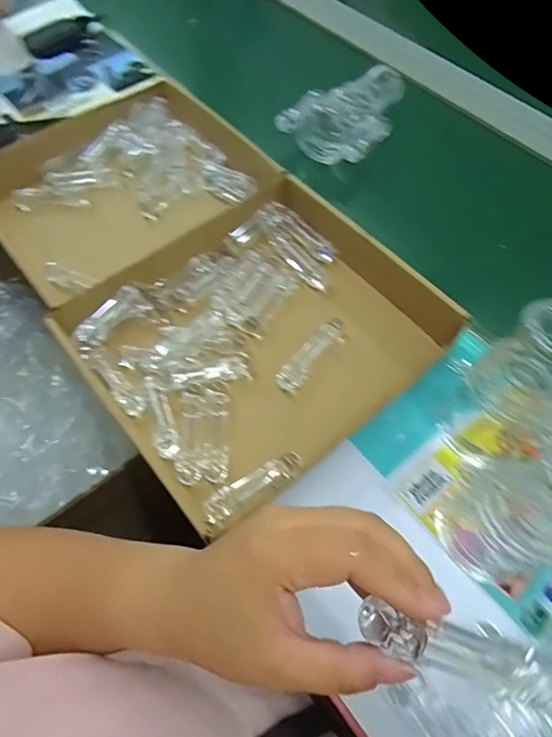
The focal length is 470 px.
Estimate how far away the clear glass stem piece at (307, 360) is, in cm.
47.7
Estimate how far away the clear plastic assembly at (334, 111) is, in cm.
65.2
